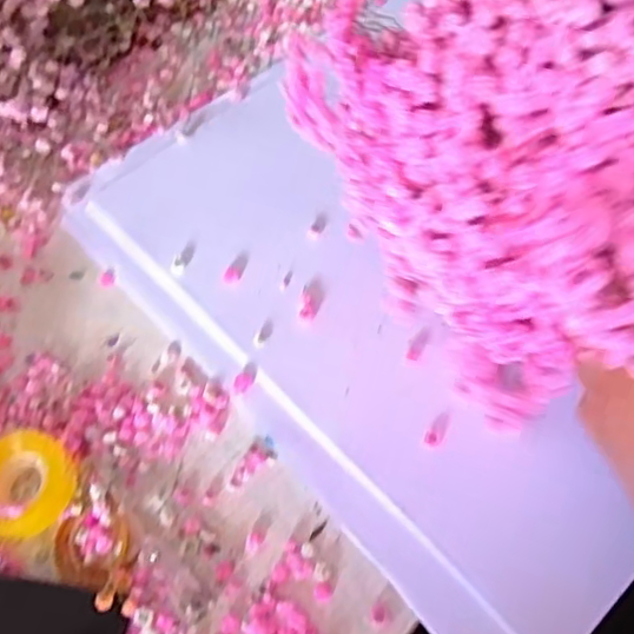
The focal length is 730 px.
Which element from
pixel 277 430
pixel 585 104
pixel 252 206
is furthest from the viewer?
pixel 252 206

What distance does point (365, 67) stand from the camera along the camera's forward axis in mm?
333

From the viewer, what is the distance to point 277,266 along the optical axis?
0.508 m

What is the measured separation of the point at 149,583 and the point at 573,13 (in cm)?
35.8

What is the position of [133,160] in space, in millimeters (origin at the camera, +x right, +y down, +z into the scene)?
(-140, -121, 579)

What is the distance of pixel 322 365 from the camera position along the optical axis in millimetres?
463

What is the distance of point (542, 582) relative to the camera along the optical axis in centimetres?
39.3

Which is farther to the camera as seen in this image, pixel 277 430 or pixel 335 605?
pixel 277 430

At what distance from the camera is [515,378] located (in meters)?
0.417

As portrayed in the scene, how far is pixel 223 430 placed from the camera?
45.5cm

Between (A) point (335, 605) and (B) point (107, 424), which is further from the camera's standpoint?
(B) point (107, 424)

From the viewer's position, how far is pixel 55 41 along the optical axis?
598mm

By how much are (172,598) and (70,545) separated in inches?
2.91

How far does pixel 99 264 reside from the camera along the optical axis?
53.9 cm

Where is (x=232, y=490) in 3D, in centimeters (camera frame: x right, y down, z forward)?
(-4.9, 10.3, 43.7)

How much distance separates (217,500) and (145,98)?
0.353 m

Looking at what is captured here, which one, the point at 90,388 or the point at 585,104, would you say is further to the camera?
the point at 90,388

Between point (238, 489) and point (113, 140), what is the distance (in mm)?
310

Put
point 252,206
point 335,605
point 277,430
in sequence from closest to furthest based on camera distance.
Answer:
point 335,605, point 277,430, point 252,206

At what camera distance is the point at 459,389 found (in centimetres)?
44.2

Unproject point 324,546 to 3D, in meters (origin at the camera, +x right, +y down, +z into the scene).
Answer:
(0.005, 0.130, 0.412)

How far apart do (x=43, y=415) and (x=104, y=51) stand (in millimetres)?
337

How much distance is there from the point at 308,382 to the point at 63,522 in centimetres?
16.5
